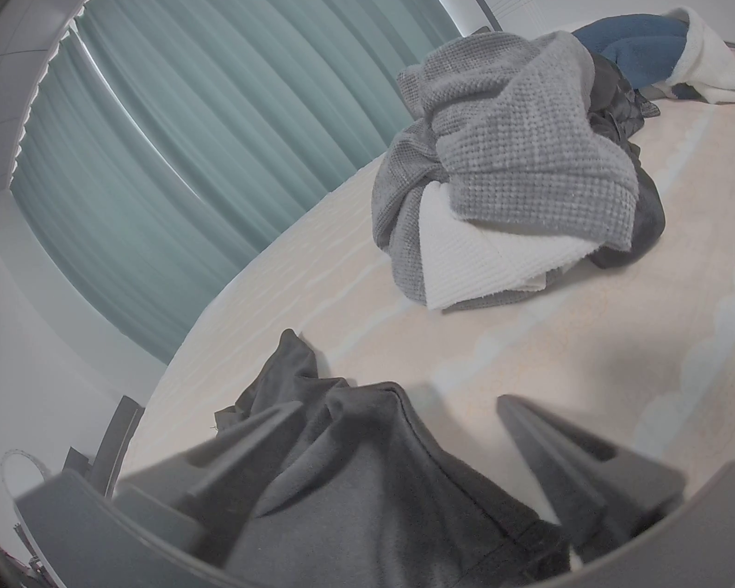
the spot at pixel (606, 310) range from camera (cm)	8
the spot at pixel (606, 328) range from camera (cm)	7
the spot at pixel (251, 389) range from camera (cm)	22
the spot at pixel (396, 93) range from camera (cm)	99
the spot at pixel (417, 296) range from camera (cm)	15
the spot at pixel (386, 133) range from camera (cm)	110
